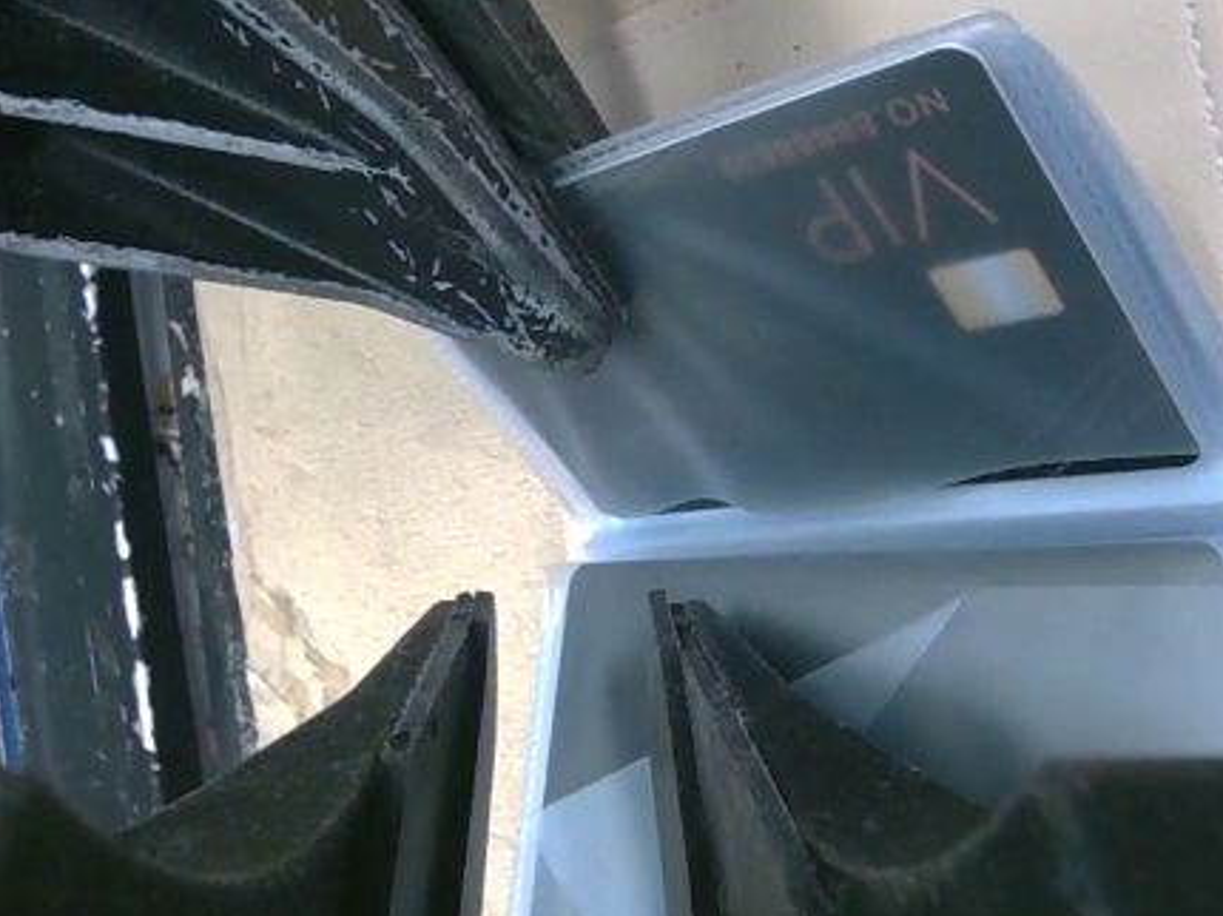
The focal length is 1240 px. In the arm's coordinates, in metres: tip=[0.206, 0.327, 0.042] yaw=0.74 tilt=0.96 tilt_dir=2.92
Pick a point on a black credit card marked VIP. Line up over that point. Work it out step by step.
Black credit card marked VIP: at (894, 300)
Spot straight below the gripper: (720, 611)
Gap right in the picture ≈ 0.039 m
Gap up in the picture ≈ 0.041 m
Picture right, in the arm's axes = (cos(yaw), sin(yaw)) = (cos(0.74), sin(0.74)) = (0.738, 0.674)
Picture up, in the arm's axes = (-sin(yaw), cos(yaw)) = (-0.674, 0.738)
Move = gap right * picture right + gap up * picture up = 0.039 * (0.738, 0.674) + 0.041 * (-0.674, 0.738) = (0.001, 0.057) m
Goal = tip + move = (0.206, 0.327) + (0.001, 0.057) = (0.207, 0.384) m
Distance to move = sqrt(0.001^2 + 0.057^2) = 0.057 m
Lined up to begin with (within 0.02 m)? 0.057 >= 0.02, so no
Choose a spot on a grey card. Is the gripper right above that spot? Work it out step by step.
Grey card: at (982, 681)
Spot straight below the gripper: (720, 611)
Gap right in the picture ≈ 0.045 m
Gap up in the picture ≈ 0.001 m
Picture right, in the arm's axes = (cos(yaw), sin(yaw)) = (cos(0.74), sin(0.74)) = (0.738, 0.674)
Picture up, in the arm's axes = (-sin(yaw), cos(yaw)) = (-0.674, 0.738)
Move = gap right * picture right + gap up * picture up = 0.045 * (0.738, 0.674) + 0.001 * (-0.674, 0.738) = (0.033, 0.031) m
Goal = tip + move = (0.206, 0.327) + (0.033, 0.031) = (0.239, 0.358) m
Distance to move = sqrt(0.033^2 + 0.031^2) = 0.045 m
Lined up (within 0.02 m)? 0.045 >= 0.02, so no
